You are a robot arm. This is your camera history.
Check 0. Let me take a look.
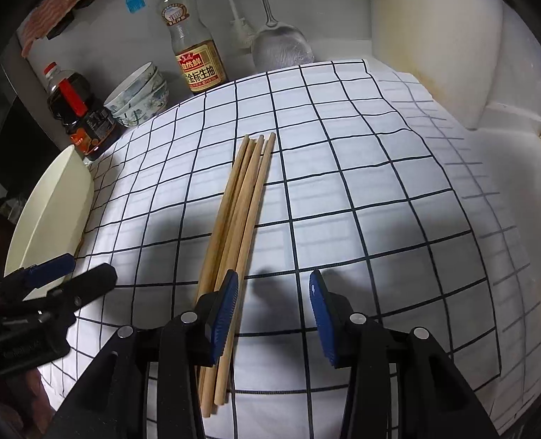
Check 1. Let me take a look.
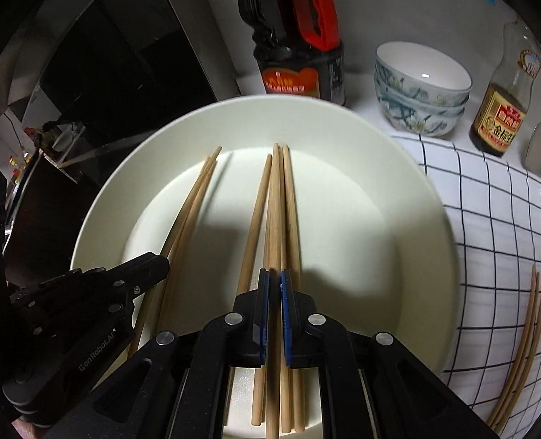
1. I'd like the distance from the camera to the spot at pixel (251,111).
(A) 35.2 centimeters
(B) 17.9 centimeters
(B)
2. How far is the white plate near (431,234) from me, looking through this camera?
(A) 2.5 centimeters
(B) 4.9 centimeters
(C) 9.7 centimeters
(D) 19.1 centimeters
(C)
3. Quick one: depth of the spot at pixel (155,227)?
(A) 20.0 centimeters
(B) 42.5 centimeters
(A)
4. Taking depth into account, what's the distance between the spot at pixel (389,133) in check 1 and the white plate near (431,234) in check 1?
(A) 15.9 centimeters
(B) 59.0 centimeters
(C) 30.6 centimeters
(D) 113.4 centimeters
(A)
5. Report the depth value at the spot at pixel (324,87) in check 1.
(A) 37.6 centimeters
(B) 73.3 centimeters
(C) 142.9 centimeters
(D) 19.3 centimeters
(D)
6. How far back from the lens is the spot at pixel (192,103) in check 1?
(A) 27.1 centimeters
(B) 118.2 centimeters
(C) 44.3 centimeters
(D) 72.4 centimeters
(A)
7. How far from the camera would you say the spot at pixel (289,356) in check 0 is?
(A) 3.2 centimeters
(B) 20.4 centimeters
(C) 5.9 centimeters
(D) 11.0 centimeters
(D)
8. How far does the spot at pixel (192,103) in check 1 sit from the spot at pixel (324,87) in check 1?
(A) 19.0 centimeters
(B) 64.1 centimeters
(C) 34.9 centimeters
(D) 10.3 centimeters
(A)
